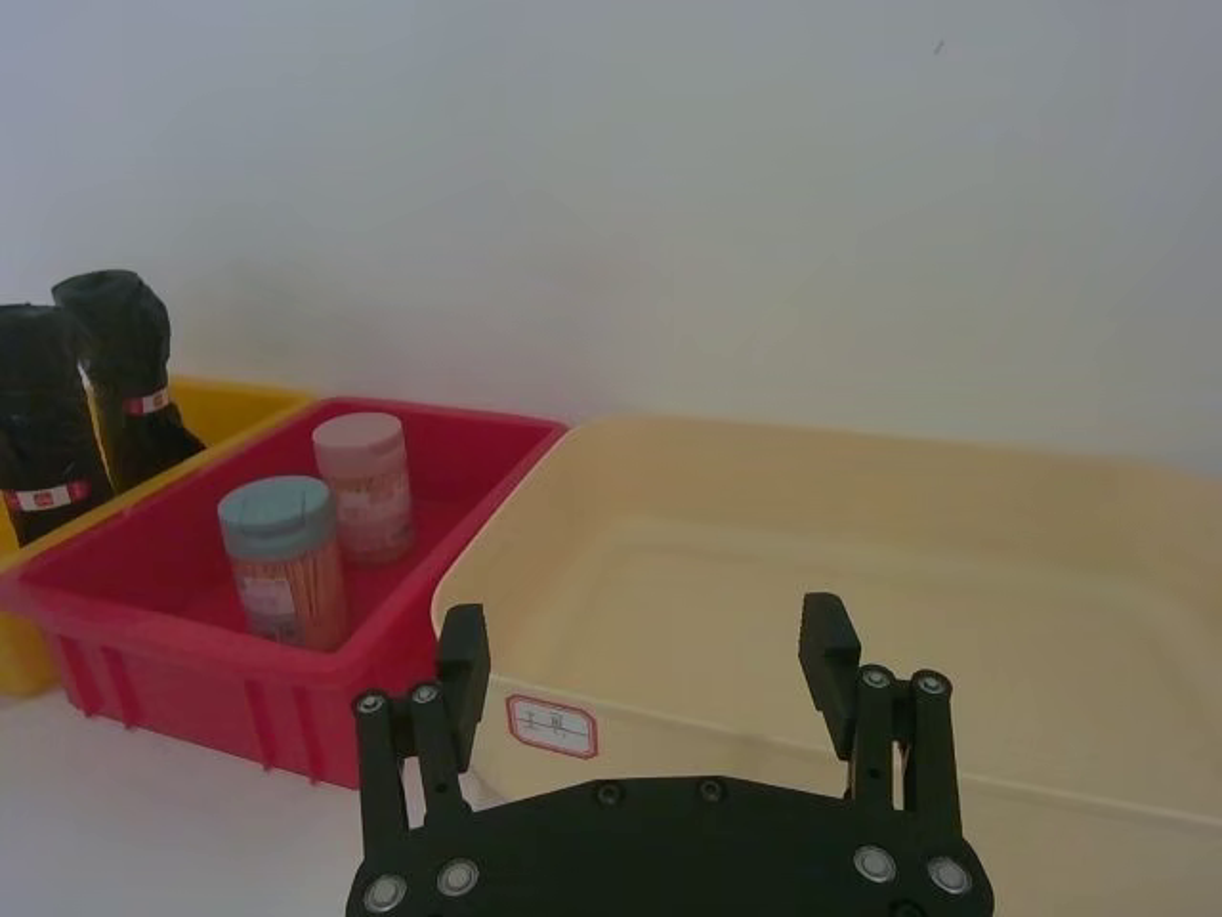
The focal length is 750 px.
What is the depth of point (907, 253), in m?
0.387
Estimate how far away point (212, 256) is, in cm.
50.8
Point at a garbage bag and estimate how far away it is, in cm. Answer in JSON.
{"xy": [121, 316], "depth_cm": 41.3}
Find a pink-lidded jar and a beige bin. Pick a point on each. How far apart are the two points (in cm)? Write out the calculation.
Pink-lidded jar: at (358, 447), depth ≈ 40.8 cm
Beige bin: at (642, 572), depth ≈ 44.3 cm
Difference in the image plane ≈ 17.2 cm
Depth difference = 44.3 - 40.8 = 3.5 cm
Total distance = √(difference in the image plane² + depth difference²) = √(17.2² + 3.5²) = 17.6 cm
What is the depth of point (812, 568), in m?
0.444
